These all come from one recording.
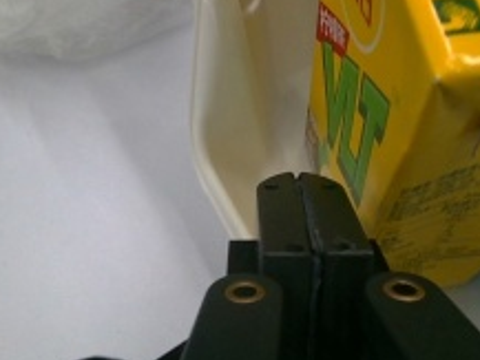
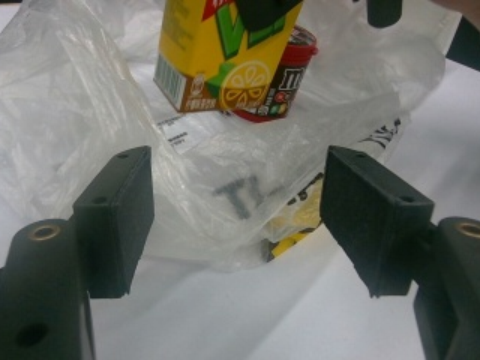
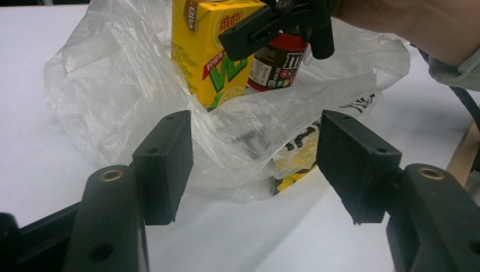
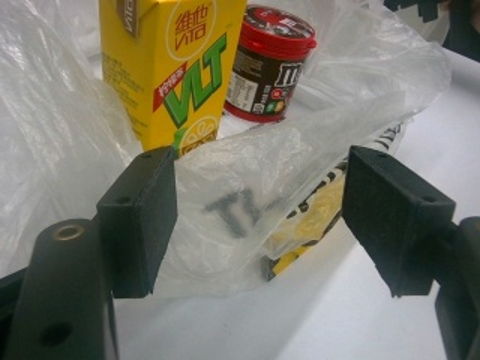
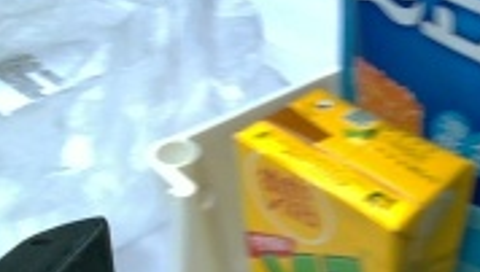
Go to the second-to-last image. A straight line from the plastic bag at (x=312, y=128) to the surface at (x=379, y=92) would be fourteen centimetres long.
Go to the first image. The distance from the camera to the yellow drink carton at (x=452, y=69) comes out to six centimetres.
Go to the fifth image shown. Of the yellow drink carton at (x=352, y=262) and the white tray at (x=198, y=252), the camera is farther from the white tray.
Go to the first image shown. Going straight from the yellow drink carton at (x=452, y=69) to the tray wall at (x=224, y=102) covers nine centimetres.
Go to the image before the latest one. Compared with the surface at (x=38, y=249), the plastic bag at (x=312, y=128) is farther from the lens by ten centimetres.
